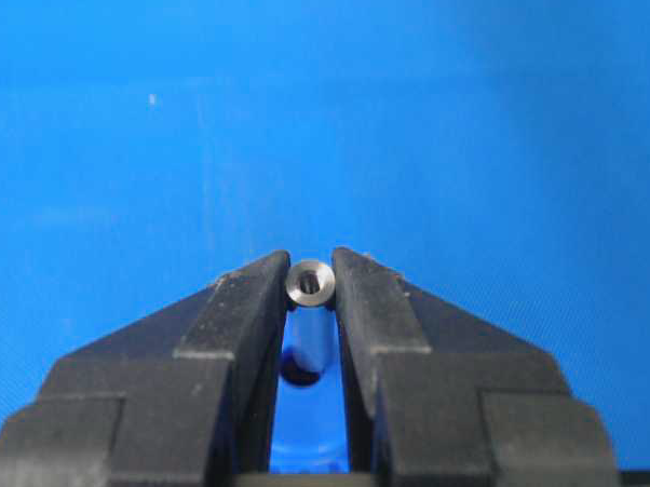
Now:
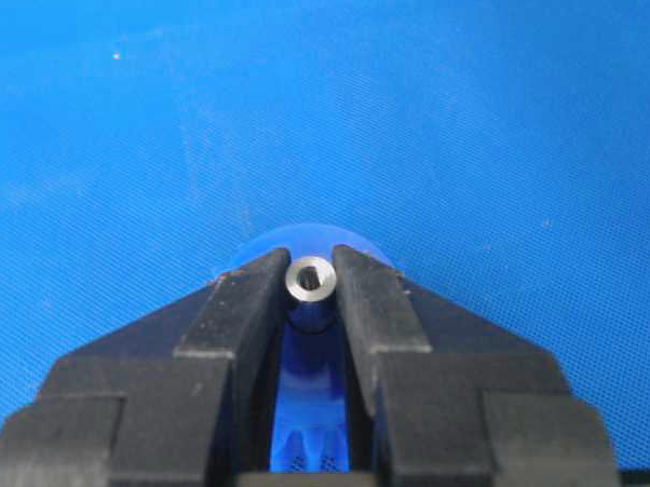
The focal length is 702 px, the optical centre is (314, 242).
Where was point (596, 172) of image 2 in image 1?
[566, 270]
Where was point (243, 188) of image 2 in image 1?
[254, 245]
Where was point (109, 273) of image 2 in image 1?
[128, 310]
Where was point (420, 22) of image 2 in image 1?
[430, 106]
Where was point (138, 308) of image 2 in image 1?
hidden
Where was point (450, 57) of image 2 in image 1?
[453, 144]
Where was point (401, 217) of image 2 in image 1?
hidden
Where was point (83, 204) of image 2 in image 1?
[110, 242]
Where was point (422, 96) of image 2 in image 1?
[423, 178]
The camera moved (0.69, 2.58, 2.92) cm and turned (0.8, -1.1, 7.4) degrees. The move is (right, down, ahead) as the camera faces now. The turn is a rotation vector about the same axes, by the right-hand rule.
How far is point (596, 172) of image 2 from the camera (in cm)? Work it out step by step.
Match in image 1: (566, 270)
Lens distortion: small
Without the rotation = (566, 270) rotated by (-0.8, 1.1, -7.4) degrees = (584, 246)
Parallax in y = 246 - 172 = 74 px
Pixels from centre = 246 - 242 = 4 px
Depth = (focal length * move down - pixels from centre * move ahead) / parallax = (702 * 2.58 - 4 * 2.92) / 74 = (1811.16 - 11.68) / 74 = 1799.48 / 74 = 24.3 cm
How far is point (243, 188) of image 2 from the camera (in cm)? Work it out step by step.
Match in image 1: (254, 245)
Lens distortion: small
Without the rotation = (254, 245) rotated by (-0.8, 1.1, -7.4) degrees = (269, 262)
Parallax in y = 262 - 188 = 74 px
Pixels from centre = 262 - 242 = 20 px
Depth = (focal length * move down - pixels from centre * move ahead) / parallax = (702 * 2.58 - 20 * 2.92) / 74 = (1811.16 - 58.4) / 74 = 1752.76 / 74 = 23.7 cm
